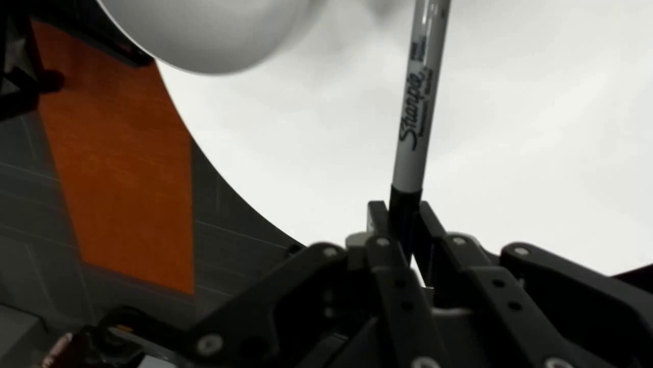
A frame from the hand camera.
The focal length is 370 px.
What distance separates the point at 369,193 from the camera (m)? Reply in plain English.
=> The camera is separated from the point at 369,193 by 0.408 m.
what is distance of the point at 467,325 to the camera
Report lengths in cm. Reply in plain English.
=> The z-distance from the camera to the point at 467,325 is 9.1 cm.
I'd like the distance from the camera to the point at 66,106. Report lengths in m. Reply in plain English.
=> Relative to the camera, the point at 66,106 sits at a depth of 1.278 m.
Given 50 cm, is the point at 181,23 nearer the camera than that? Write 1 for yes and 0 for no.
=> 1
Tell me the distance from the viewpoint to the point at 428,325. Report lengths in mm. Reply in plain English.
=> The z-distance from the camera to the point at 428,325 is 80 mm.
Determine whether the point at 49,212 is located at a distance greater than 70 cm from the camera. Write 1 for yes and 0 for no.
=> 1
